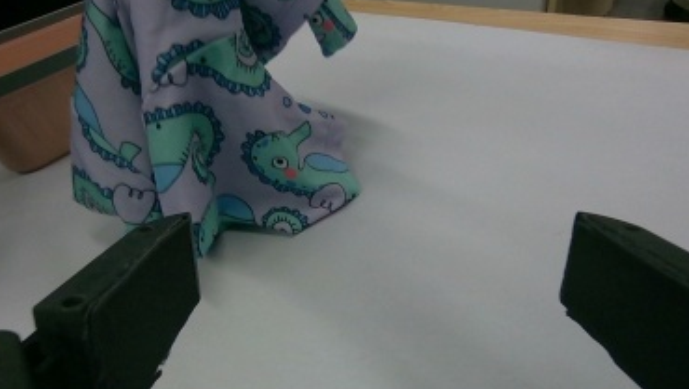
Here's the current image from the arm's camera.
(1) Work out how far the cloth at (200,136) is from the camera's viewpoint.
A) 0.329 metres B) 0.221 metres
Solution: B)
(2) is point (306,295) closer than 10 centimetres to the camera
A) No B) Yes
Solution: A)
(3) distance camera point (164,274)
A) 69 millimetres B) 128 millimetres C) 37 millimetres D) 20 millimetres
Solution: A)
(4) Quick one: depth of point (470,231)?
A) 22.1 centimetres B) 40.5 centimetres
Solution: A)
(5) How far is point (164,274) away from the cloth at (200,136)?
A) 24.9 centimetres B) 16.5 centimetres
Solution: B)
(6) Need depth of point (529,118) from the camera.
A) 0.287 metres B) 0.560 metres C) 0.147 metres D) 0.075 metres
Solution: A)
